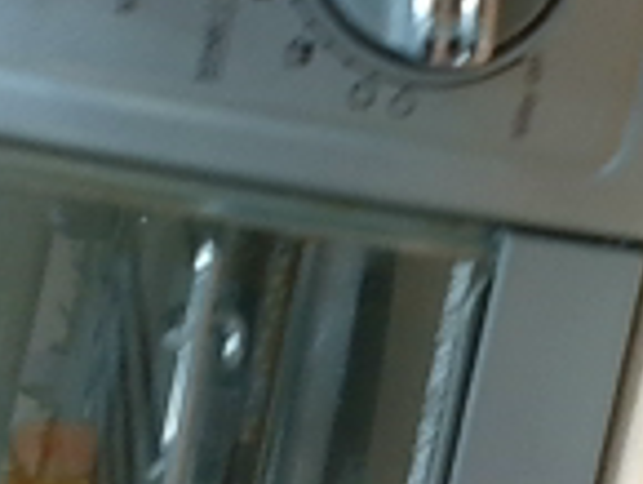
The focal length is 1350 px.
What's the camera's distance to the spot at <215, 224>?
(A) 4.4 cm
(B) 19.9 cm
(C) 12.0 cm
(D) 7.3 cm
B
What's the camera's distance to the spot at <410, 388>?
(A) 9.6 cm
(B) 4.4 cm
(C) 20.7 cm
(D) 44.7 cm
C
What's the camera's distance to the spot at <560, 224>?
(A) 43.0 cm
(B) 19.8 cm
B
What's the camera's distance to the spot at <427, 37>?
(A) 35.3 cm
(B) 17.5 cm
B
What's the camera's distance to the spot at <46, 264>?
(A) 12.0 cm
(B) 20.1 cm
B
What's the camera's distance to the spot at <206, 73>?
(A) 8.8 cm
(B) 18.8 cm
B
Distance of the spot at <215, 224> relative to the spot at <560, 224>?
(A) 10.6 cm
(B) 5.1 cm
B
